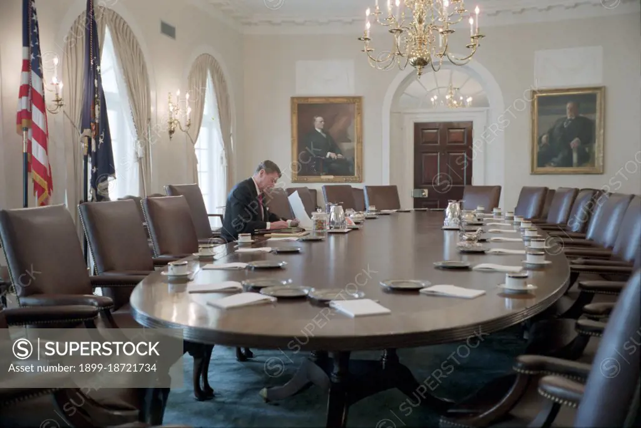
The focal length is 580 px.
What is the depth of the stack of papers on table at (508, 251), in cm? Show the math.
Edge pixels: (488, 250), (525, 252)
Real size ≈ 20.1 cm
Apparent size = sqrt((525 - 488)^2 + (252 - 250)^2) = 37 px
Distance = focal length * real size / apparent size = 580 * 20.1 / 37 = 315.1 cm
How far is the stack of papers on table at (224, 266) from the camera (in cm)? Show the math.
Edge pixels: (202, 266), (247, 265)
Real size ≈ 20.2 cm
Apparent size = sqrt((247 - 202)^2 + (266 - 265)^2) = 45 px
Distance = focal length * real size / apparent size = 580 * 20.2 / 45 = 260.4 cm
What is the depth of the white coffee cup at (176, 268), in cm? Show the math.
Edge pixels: (167, 272), (189, 271)
Real size ≈ 9.1 cm
Apparent size = sqrt((189 - 167)^2 + (272 - 271)^2) = 22 px
Distance = focal length * real size / apparent size = 580 * 9.1 / 22 = 239.9 cm
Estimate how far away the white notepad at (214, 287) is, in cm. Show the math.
Edge pixels: (186, 288), (242, 285)
Real size ≈ 20.3 cm
Apparent size = sqrt((242 - 186)^2 + (288 - 285)^2) = 56 px
Distance = focal length * real size / apparent size = 580 * 20.3 / 56 = 210.2 cm
